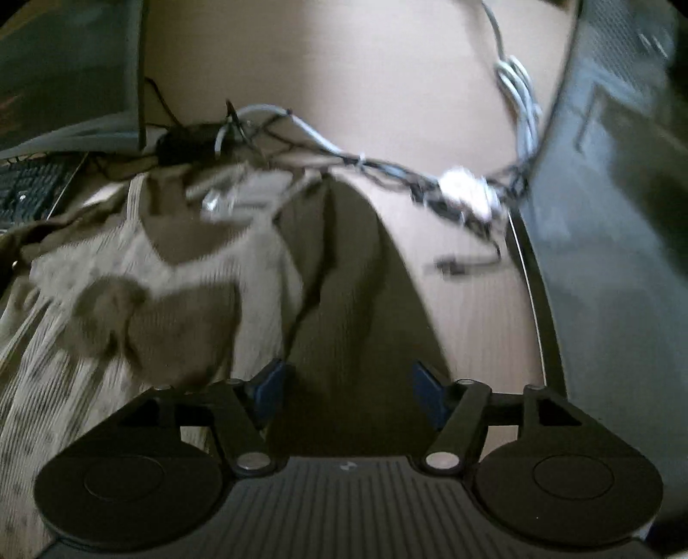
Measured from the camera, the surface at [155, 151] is 38.7 cm away.
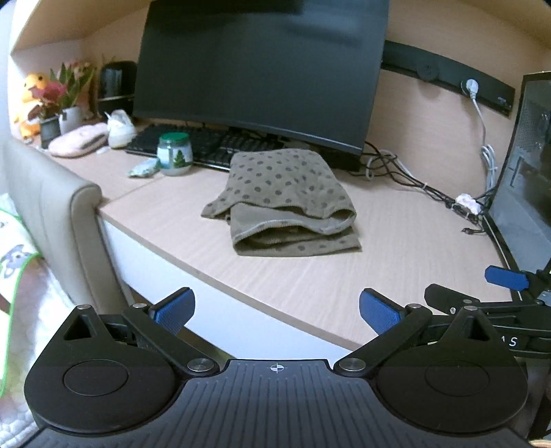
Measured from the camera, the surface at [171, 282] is 35.4 cm away.
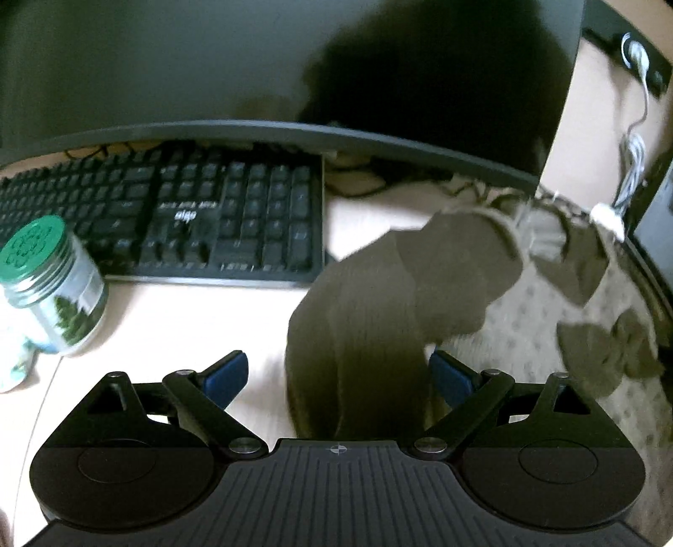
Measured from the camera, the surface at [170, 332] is 18.1 cm away.
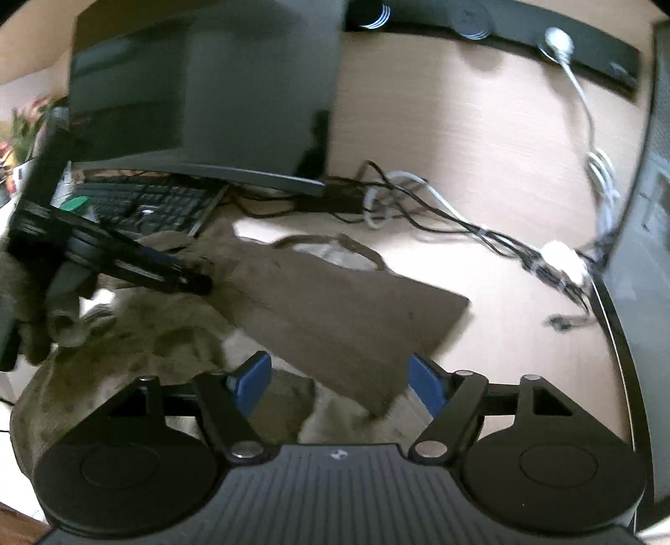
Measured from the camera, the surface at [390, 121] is 43.3 cm away.
